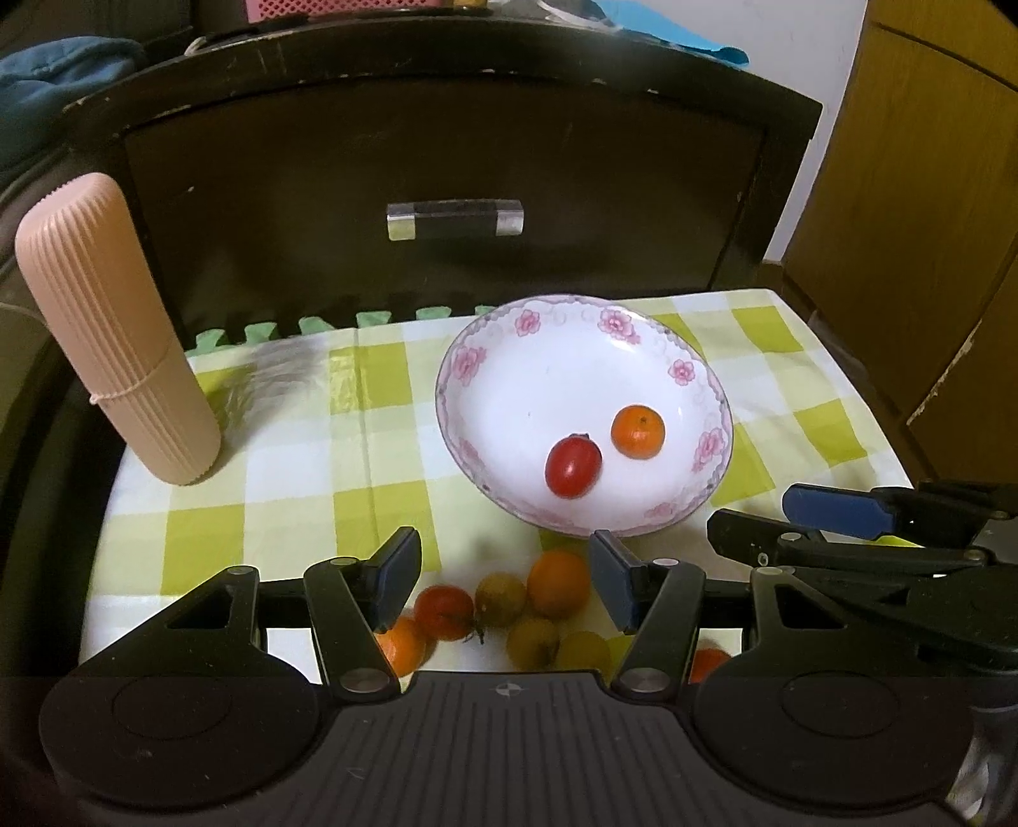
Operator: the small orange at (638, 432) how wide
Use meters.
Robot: Probably around 0.032 m.
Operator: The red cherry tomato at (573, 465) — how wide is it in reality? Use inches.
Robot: Around 1.4 in across.
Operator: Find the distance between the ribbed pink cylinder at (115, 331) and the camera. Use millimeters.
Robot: Around 150 mm.
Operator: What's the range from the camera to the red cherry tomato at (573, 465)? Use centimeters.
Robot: It's about 24.8 cm away.
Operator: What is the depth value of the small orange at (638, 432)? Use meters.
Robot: The small orange at (638, 432) sits about 0.268 m away.
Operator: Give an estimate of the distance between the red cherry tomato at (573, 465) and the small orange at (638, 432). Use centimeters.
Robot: My estimate is 4.9 cm.
